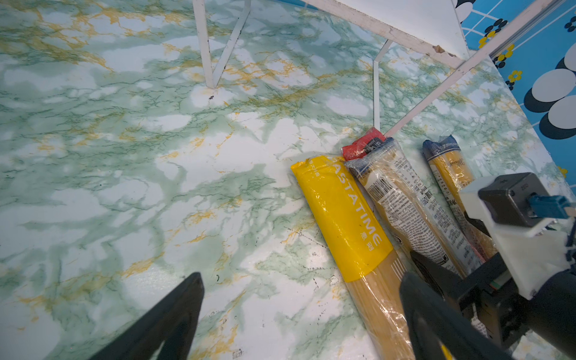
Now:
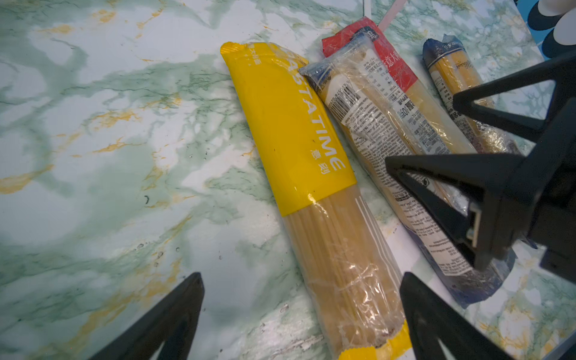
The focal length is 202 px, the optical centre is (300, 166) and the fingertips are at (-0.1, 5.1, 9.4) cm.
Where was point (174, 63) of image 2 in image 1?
[238, 173]
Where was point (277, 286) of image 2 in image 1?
[303, 352]
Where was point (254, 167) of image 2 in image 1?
[289, 252]
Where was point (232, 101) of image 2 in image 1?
[275, 199]
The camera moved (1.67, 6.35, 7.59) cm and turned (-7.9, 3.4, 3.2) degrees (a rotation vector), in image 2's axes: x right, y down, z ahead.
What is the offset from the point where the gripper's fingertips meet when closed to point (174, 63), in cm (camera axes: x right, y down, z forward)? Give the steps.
Same point in image 1: (238, 173)
Lens distortion: small, but non-square pixels can throw off triangulation
Estimated depth ≈ 18.3 cm
Right of the camera ≈ -11.5 cm
Down from the camera ≈ -8.8 cm
From the fingertips = (right, down, depth) − fingertips = (-11.5, -8.8, 18.3) − (-0.1, 5.1, 9.4) = (-11.4, -13.9, 8.9) cm
Is that point where the fingertips would close? no
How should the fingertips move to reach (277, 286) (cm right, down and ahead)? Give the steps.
Same point in image 1: (303, 352)
Lens distortion: small, but non-square pixels can throw off triangulation
Estimated depth ≈ 16.0 cm
Right of the camera ≈ -1.8 cm
Down from the camera ≈ 8.9 cm
From the fingertips = (right, down, depth) − fingertips = (-1.8, 8.9, 16.0) − (-0.1, 5.1, 9.4) = (-1.7, 3.8, 6.6) cm
Is that point where the fingertips would close? no
